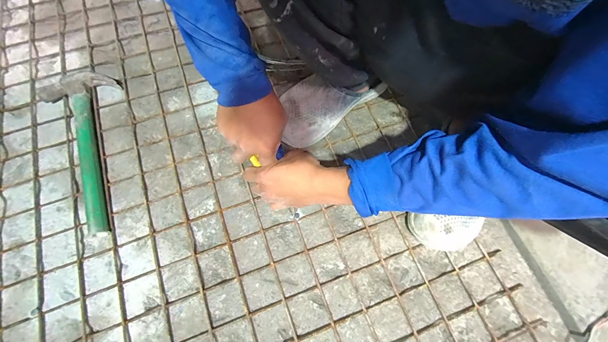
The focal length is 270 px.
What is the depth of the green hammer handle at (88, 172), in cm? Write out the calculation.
Edges: (79, 93), (99, 234)
Physical span ≈ 24.1 cm
Span in the image = sqrt((99 - 79)^2 + (234 - 93)^2) = 142 px
Distance = focal length * physical span / span in the image = 270 * 24.1 / 142 = 45.8 cm
